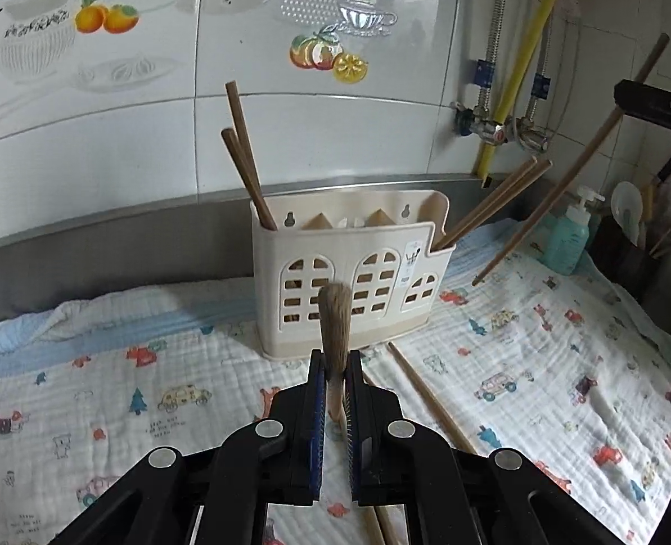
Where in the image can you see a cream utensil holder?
(349, 275)

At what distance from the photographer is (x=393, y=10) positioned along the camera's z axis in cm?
32.8

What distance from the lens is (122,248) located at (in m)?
0.32

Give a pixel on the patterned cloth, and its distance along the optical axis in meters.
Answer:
[107,392], 0.258 meters

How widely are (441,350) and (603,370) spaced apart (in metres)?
0.23

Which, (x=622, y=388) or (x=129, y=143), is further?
(x=622, y=388)

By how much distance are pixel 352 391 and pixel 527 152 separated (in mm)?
684

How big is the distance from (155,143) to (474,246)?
0.51m

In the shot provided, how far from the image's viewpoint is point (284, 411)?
0.09 meters

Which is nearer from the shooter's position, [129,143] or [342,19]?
[129,143]

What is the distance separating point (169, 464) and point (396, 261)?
25.8cm

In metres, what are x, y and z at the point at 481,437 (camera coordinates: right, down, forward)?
(0.131, 0.149, 0.268)

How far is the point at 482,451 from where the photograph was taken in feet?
0.84

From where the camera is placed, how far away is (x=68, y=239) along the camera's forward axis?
0.28 m

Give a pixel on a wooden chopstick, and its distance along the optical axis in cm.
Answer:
[334,325], 13.7 cm

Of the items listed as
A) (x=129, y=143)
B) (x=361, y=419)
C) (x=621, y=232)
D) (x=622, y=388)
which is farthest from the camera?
(x=621, y=232)

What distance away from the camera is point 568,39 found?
17.90 inches

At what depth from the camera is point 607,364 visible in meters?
0.35

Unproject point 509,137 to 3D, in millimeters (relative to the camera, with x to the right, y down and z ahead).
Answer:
(304, -237, 521)

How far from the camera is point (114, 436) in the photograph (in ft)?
0.74

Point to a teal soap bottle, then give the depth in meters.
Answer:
[566,235], 0.502 meters
